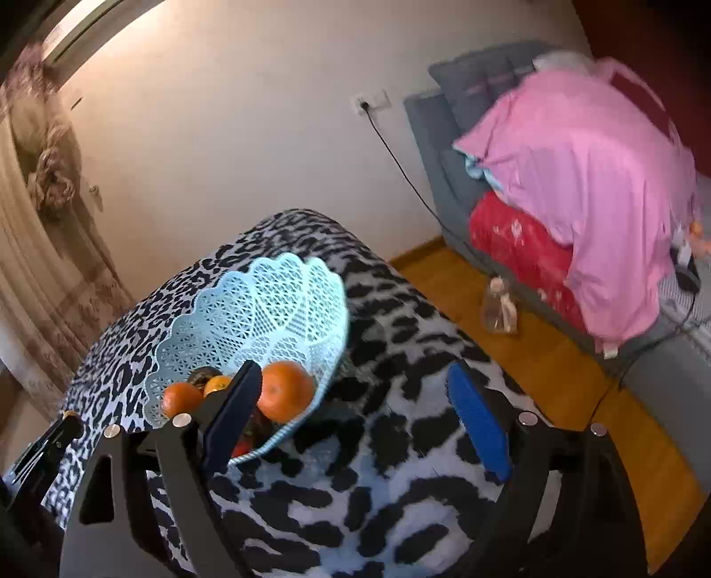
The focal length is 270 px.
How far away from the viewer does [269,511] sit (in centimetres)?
13.4

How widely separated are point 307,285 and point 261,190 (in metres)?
1.048

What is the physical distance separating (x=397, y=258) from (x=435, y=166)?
54.0cm

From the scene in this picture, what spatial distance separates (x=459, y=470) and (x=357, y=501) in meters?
0.062

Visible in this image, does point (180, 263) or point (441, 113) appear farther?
point (180, 263)

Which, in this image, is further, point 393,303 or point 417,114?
point 417,114

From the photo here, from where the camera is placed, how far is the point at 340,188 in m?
1.234

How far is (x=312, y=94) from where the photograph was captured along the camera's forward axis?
984 mm

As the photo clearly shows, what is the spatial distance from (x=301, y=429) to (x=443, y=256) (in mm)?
1426

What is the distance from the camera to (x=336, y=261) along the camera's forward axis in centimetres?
34.0

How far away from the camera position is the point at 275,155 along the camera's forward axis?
1078 mm

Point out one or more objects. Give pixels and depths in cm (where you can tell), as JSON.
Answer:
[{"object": "wooden floor", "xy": [533, 355], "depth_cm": 82.1}, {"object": "pink cloth", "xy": [591, 177]}, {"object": "orange", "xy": [284, 391], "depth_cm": 15.0}, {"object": "plastic bottle", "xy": [499, 306], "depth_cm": 89.3}, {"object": "cable", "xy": [400, 164]}, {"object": "grey sofa", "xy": [444, 124], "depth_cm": 107.3}]

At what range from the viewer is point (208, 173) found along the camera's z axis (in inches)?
40.18

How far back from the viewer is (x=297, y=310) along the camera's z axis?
0.272 meters

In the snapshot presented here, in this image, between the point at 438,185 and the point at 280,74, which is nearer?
the point at 280,74

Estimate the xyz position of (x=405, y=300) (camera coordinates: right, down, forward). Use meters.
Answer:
(0.050, 0.008, 0.255)

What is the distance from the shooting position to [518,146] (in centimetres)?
77.0

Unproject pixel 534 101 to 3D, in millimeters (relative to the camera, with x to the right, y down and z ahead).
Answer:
(737, -769, 711)
